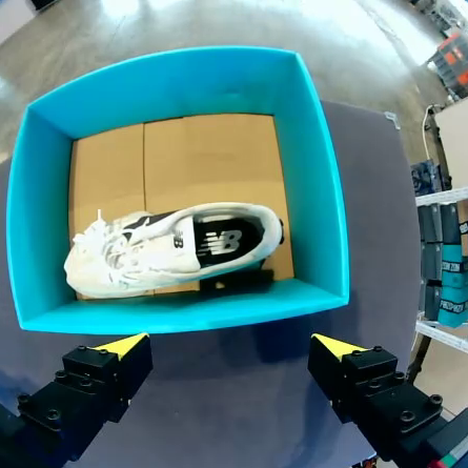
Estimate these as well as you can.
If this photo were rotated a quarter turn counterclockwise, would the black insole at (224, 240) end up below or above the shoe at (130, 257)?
Above
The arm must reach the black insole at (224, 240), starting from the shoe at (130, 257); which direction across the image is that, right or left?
Right
